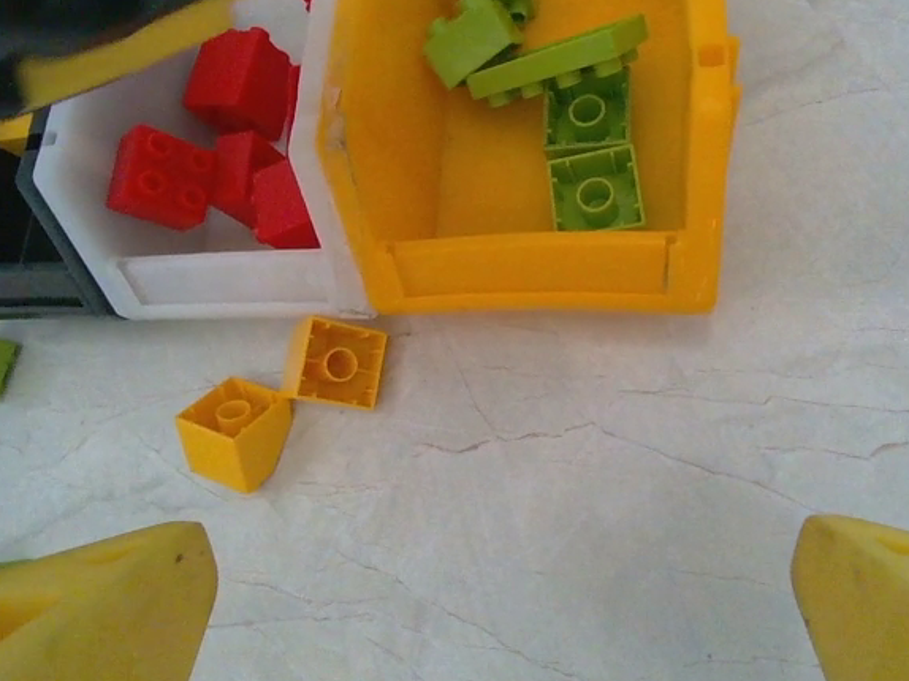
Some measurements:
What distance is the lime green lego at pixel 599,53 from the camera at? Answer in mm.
220 millimetres from the camera.
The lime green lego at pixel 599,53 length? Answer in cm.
Roughly 7 centimetres at its longest.
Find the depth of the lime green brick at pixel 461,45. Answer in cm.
The camera is 24 centimetres from the lime green brick at pixel 461,45.
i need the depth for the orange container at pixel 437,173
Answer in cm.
About 26 centimetres from the camera.
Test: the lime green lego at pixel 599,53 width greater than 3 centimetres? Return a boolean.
False
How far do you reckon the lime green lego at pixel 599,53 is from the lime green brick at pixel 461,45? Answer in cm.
Just about 5 centimetres.
